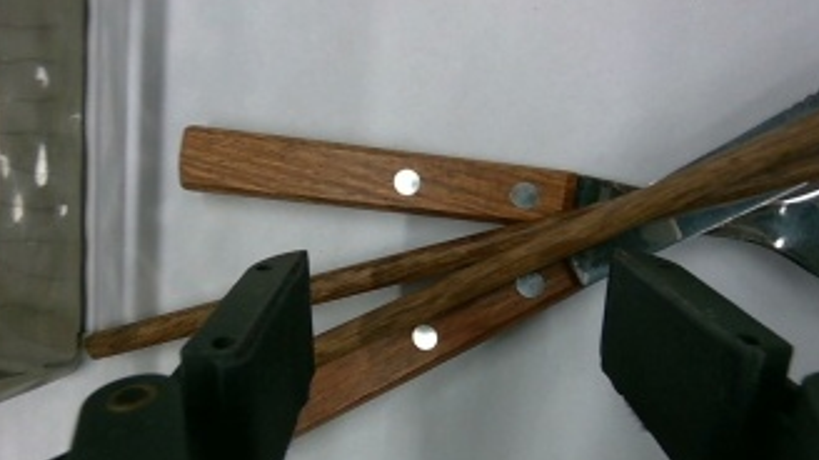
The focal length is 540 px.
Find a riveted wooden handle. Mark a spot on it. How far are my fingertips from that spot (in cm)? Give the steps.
Where the fingertips would meet: pixel (462, 286), depth: about 11.4 cm
Riveted wooden handle: pixel (245, 163), depth: about 13.5 cm
Ahead = object depth - fingertip depth = 13.5 - 11.4 = 2.1 cm
Right of the fingertips: about -5.2 cm
Down from the fingertips: about -2.9 cm
Distance = sqrt(ahead^2 + right^2 + down^2) = sqrt(2.1^2 + (-5.2)^2 + (-2.9)^2) = 6.3 cm
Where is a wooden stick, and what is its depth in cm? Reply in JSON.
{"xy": [595, 223], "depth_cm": 10.4}
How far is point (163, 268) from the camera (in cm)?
15.3
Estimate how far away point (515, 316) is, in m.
0.122
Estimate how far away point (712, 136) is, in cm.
11.9
